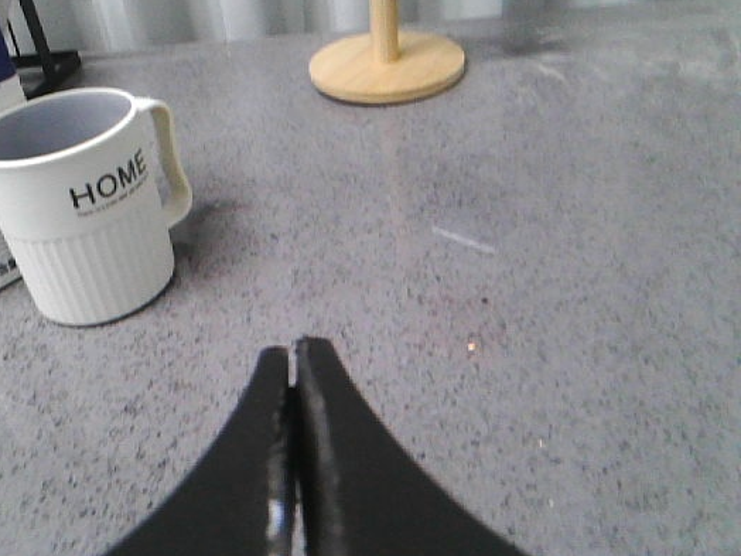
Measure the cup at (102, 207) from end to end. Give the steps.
Physical size: about 12.1 cm
Edge pixels: (49, 95), (147, 302)
Size in the image = sqrt((147 - 49)^2 + (302 - 95)^2) = 229 px
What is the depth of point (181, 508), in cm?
7.0
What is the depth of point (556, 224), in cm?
37.3
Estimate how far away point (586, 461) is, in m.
0.25
